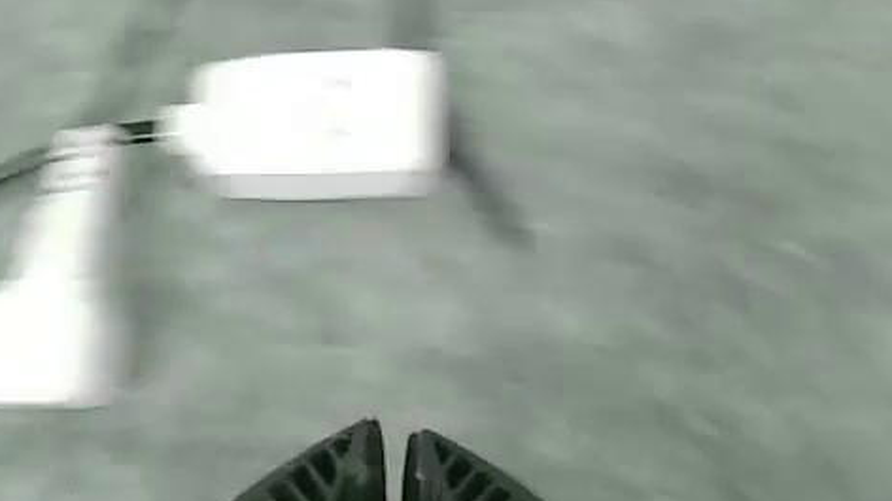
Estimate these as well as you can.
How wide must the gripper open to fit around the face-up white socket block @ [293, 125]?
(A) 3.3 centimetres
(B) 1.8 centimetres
(A)

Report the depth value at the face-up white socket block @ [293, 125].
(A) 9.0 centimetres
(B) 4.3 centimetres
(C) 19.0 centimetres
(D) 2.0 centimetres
(C)

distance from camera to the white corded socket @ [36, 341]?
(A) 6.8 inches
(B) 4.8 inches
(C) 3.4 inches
(A)

